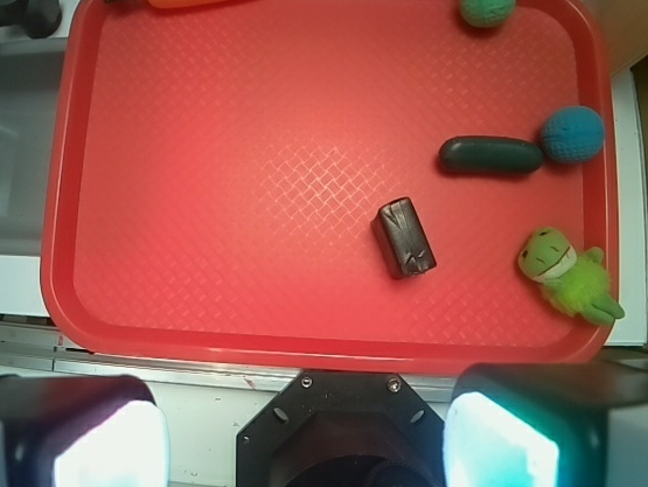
| viewer distance to the dark capsule at pixel (492, 154) | 26.3 cm |
| estimated depth of the black box at pixel (405, 236) | 23.5 cm |
| viewer distance to pixel (628, 328) | 28.2 cm |
| range the red tray at pixel (230, 338) to pixel (536, 303) | 21.8 cm |
| pixel (33, 166) depth (from camera) | 27.1 cm |
